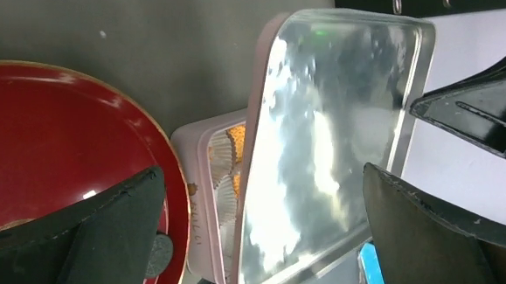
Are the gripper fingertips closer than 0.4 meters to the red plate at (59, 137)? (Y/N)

Y

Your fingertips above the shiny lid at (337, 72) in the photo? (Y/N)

N

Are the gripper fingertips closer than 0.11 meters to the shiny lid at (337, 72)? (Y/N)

Y

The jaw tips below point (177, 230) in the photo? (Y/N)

N

